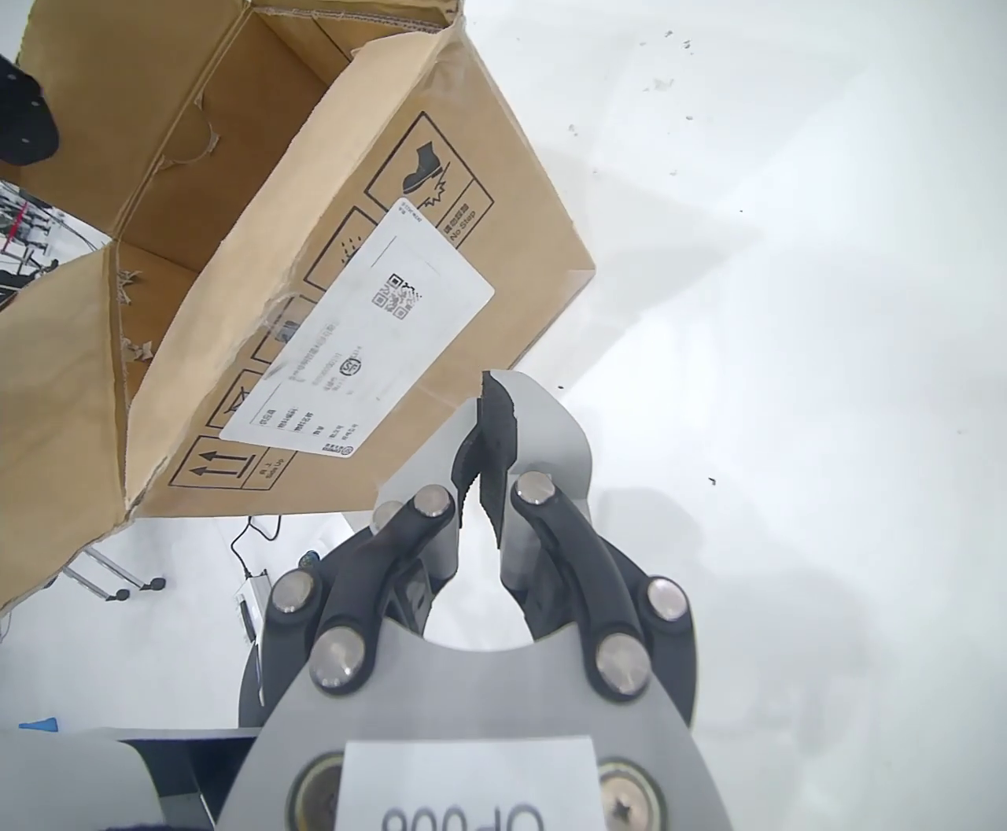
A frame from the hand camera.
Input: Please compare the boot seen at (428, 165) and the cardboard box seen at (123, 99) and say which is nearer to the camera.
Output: The boot is in front.
